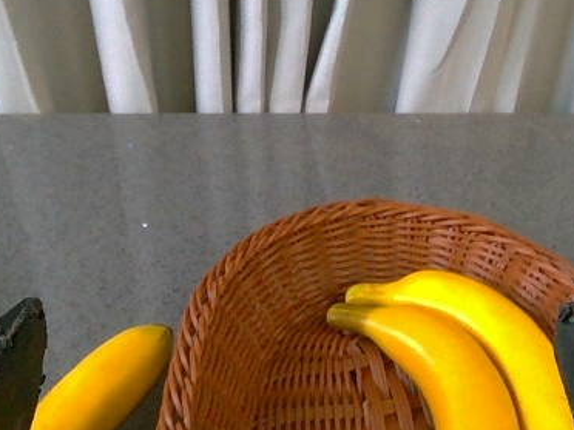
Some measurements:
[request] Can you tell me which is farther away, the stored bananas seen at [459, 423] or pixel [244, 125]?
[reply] pixel [244, 125]
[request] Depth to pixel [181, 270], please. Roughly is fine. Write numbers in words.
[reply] forty-six centimetres
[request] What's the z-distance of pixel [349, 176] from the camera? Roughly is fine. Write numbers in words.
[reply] fifty-seven centimetres
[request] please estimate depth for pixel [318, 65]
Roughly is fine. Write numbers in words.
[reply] sixty-three centimetres
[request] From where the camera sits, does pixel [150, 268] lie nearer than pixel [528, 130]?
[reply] yes
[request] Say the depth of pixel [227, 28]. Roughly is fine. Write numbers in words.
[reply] sixty-one centimetres
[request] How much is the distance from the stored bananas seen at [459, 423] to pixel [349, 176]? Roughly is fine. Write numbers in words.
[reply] thirty centimetres
